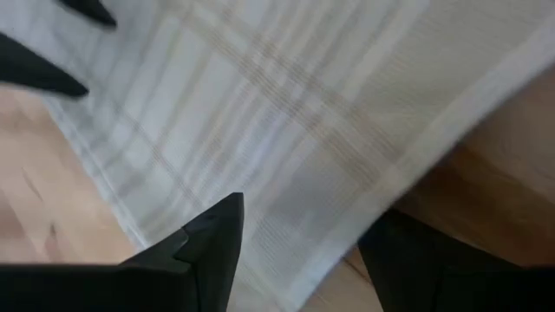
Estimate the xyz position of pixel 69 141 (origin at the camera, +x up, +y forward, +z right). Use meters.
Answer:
(0.010, 0.185, -0.138)

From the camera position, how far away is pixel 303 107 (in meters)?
0.105

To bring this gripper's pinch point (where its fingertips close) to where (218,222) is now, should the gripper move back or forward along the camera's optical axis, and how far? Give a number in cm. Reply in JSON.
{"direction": "back", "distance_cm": 3.6}

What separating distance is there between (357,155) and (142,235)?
0.125m

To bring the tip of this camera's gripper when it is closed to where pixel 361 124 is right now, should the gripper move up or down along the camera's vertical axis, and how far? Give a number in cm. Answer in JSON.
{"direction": "up", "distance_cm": 3.0}

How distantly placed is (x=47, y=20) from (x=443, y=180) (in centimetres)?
25.2

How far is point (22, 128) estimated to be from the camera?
0.216 m

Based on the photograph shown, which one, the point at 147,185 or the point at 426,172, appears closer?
the point at 426,172

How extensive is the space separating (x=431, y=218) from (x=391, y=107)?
37 mm

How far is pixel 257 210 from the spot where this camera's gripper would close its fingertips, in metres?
0.021

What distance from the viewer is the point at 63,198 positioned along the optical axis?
19.1cm

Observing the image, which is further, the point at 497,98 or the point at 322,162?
the point at 322,162

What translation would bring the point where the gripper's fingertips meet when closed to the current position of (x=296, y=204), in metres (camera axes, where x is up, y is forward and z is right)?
(0.000, 0.001, -0.003)

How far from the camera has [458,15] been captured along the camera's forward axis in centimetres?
8.1

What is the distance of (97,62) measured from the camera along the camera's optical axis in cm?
16.6

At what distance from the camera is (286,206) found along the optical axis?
0.112 meters

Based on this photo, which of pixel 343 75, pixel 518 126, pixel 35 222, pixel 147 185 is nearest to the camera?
pixel 518 126

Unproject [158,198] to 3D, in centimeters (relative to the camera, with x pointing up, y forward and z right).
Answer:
(-2.2, 14.7, -6.2)

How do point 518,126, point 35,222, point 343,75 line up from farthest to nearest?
point 35,222
point 343,75
point 518,126

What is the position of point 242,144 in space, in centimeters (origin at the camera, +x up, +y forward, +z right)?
(0.5, 12.0, -1.5)

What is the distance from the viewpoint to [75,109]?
18.1 cm

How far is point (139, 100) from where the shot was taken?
0.150 m

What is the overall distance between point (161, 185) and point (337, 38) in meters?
0.109

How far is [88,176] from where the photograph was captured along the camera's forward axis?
0.580 ft

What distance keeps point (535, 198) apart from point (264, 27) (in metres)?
0.104

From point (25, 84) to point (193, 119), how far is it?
0.245ft
